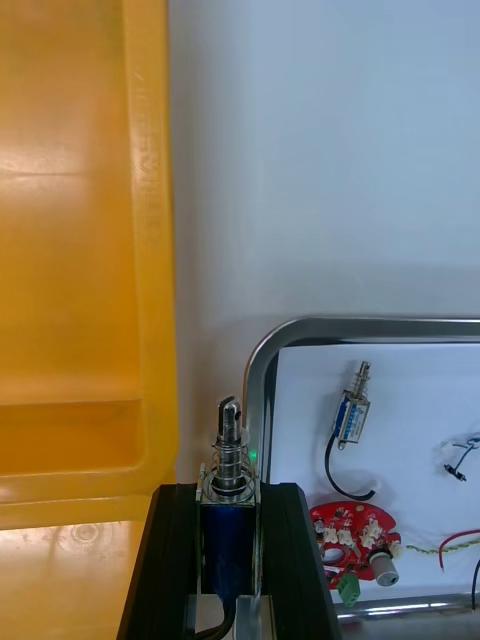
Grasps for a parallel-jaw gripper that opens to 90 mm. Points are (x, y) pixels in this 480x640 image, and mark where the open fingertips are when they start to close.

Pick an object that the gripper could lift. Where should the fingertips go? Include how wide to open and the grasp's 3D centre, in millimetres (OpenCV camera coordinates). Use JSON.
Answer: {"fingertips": [[320, 407], [370, 422]], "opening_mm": 38, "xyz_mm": [77, 70, 262]}

